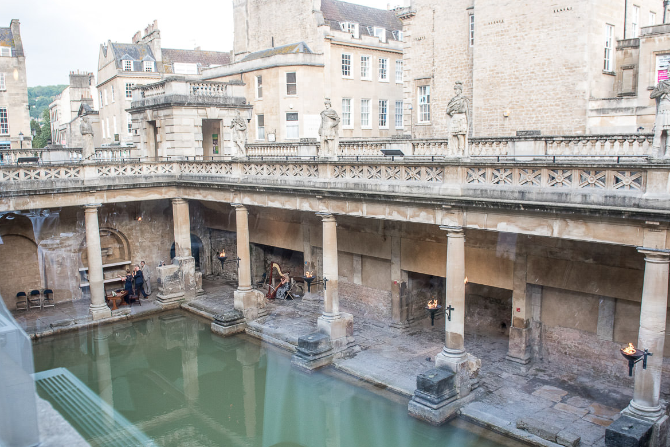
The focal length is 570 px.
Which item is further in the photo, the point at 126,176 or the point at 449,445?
the point at 126,176

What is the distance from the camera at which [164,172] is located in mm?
19761

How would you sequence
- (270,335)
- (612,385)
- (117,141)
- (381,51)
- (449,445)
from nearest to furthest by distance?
(449,445), (612,385), (270,335), (117,141), (381,51)

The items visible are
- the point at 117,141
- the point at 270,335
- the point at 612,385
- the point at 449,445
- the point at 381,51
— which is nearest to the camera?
the point at 449,445

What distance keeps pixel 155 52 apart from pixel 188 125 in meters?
6.96

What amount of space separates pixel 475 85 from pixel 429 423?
13713 mm

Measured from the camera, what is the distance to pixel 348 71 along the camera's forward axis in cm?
3131

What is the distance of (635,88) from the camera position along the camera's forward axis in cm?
1870

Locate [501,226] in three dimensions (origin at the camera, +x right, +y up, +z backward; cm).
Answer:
(321, -6, -1118)

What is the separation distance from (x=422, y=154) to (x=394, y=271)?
3.65 meters

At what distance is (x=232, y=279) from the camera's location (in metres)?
22.5

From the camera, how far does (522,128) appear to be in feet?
65.0

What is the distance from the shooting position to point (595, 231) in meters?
10.0

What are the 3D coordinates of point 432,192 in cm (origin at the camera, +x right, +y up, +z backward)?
(203, 63, -1209)

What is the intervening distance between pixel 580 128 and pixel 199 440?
48.5 feet

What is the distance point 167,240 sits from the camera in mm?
21697

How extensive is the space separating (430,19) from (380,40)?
11.2m

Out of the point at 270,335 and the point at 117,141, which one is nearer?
the point at 270,335

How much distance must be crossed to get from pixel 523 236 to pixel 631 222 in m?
4.09

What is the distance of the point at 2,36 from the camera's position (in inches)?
83.5

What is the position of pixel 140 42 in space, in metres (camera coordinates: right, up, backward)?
(-2.17, 2.02, -6.37)

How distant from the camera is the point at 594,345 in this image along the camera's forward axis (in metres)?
12.8

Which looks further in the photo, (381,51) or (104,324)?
(381,51)
